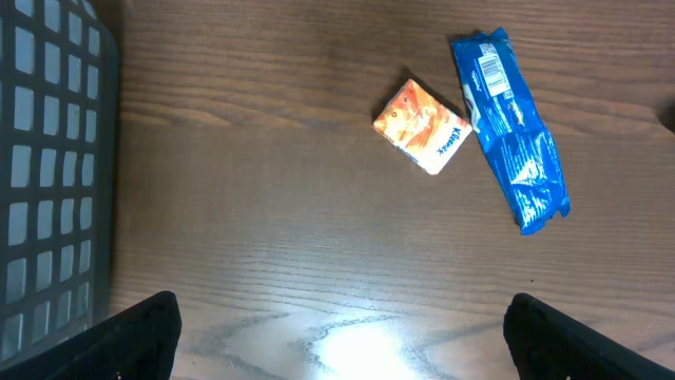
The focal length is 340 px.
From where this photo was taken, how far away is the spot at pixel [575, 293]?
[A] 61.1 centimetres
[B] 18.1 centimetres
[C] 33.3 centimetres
[C] 33.3 centimetres
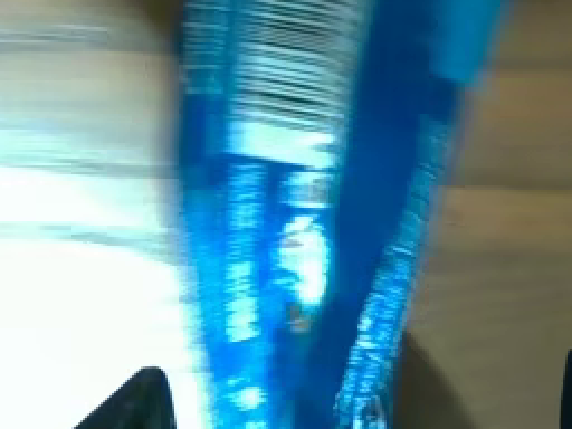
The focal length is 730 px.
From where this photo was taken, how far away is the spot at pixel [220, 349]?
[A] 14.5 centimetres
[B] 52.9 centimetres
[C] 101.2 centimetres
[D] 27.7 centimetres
[A] 14.5 centimetres
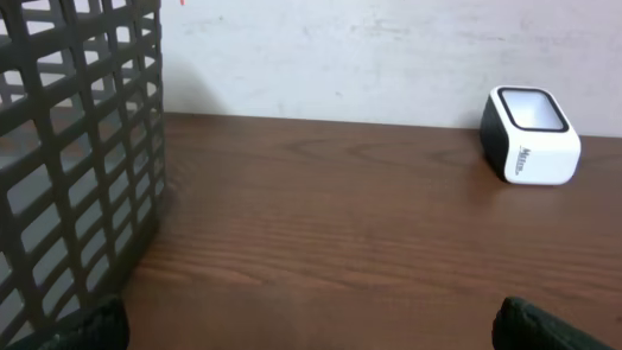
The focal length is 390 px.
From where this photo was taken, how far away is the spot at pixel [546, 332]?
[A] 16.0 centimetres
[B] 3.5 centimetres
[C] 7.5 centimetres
[C] 7.5 centimetres
